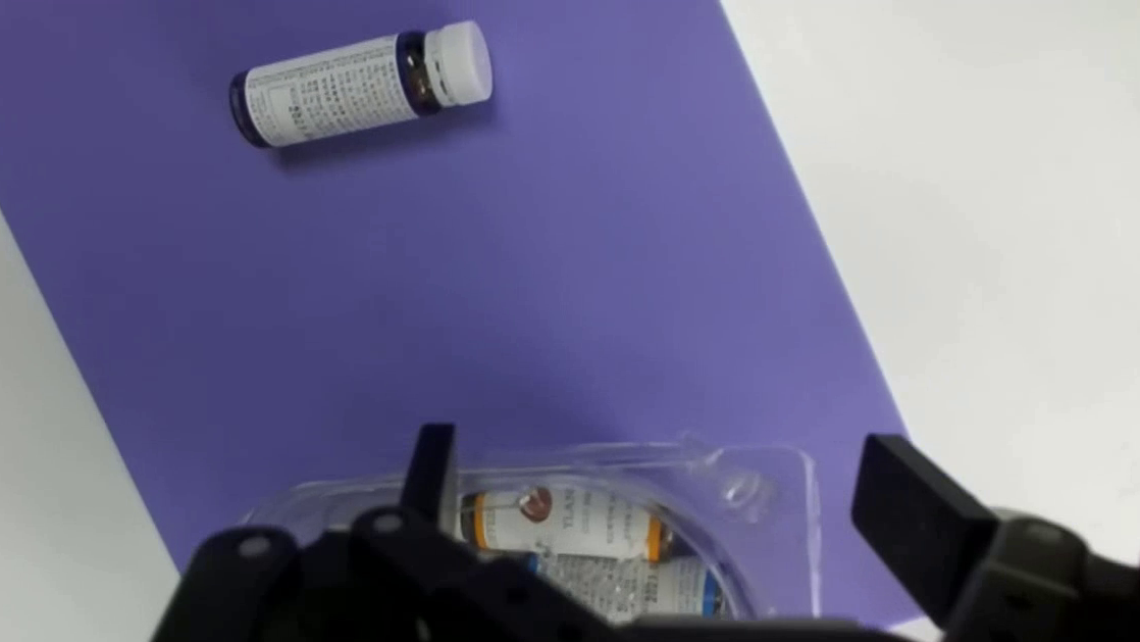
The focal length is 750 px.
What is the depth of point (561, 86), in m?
0.230
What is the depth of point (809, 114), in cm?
21.5
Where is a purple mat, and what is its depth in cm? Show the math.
Location: (373, 286)
Opposite edges: (52, 312), (852, 312)
Span in pixels = 852 − 52 = 800 px
Actual span ≈ 28.8 cm
Distance from the camera = focal length × actual span ÷ span in pixels = 750 × 28.8 ÷ 800 = 27.0 cm
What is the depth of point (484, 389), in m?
0.252
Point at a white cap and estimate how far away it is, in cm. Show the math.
Location: (463, 64)
Opposite edges: (428, 69), (488, 58)
Span in pixels = √((488 − 428)² + (69 − 58)²) = 61 px
Actual span ≈ 1.8 cm
Distance from the camera = focal length × actual span ÷ span in pixels = 750 × 1.8 ÷ 61 = 22.1 cm
